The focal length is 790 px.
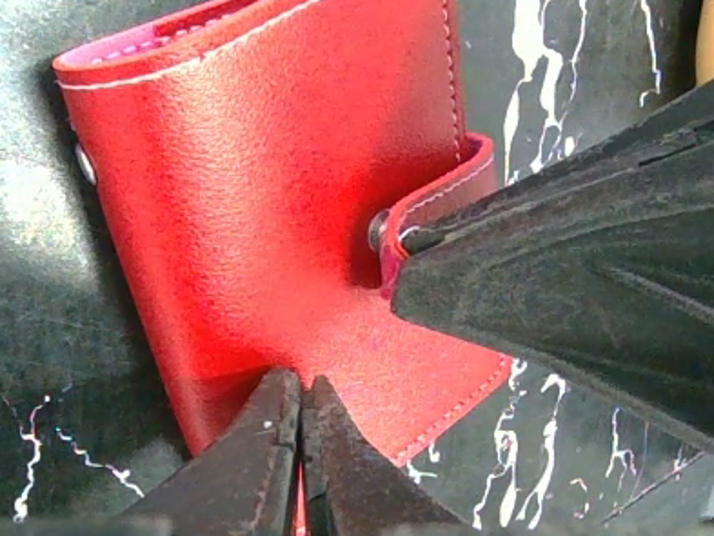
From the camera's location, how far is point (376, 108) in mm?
138

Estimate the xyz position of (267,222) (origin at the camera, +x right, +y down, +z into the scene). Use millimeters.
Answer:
(-15, -7, 130)

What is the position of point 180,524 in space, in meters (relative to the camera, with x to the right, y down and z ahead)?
(-0.018, 0.026, 0.077)

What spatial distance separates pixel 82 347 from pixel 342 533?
0.244 feet

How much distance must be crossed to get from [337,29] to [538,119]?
0.089 metres

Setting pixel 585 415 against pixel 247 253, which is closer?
pixel 247 253

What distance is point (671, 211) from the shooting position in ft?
0.372

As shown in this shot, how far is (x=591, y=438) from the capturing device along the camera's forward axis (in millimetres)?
268

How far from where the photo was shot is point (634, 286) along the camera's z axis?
0.410 ft

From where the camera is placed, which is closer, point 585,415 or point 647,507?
point 585,415

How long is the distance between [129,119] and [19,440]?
0.059 meters

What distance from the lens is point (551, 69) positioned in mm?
198

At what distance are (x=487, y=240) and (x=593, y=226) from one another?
0.017 meters

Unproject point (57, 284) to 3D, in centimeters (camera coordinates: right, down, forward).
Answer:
(-4.9, 0.3, 12.6)

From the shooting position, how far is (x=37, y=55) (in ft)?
0.376

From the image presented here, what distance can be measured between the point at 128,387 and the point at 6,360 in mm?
24

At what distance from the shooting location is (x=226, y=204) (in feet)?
0.404

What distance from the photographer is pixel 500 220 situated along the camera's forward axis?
0.130 metres

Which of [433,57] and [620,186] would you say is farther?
[433,57]

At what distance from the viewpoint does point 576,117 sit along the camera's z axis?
211mm

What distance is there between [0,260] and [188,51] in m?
0.044

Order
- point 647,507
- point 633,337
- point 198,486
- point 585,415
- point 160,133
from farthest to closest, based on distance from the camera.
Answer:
point 647,507, point 585,415, point 633,337, point 160,133, point 198,486

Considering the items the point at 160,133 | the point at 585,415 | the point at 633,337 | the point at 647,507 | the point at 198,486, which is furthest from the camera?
the point at 647,507
